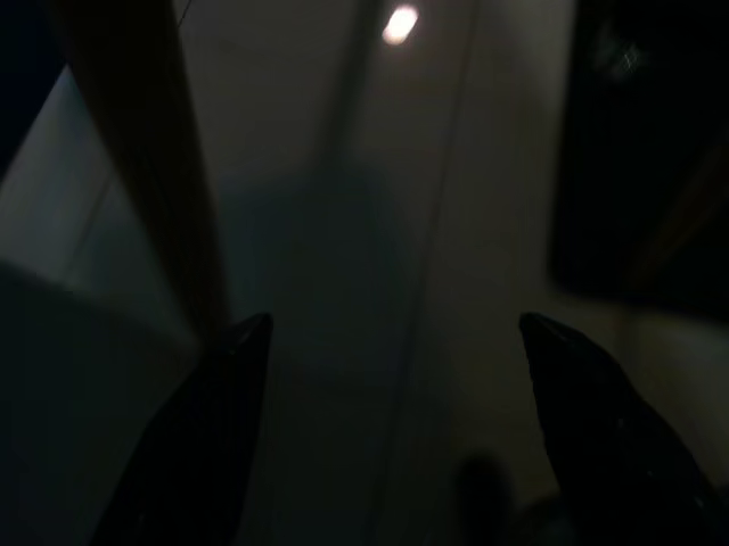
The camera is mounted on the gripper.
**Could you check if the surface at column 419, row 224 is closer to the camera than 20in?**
No.

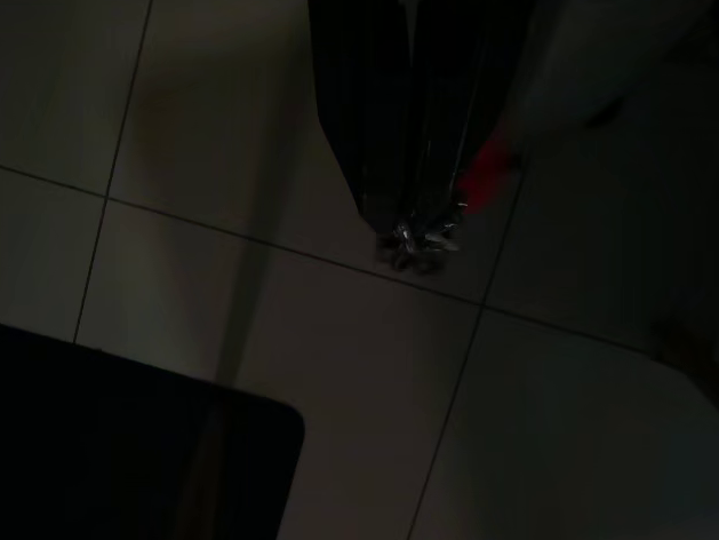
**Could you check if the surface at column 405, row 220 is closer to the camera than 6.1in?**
Yes.

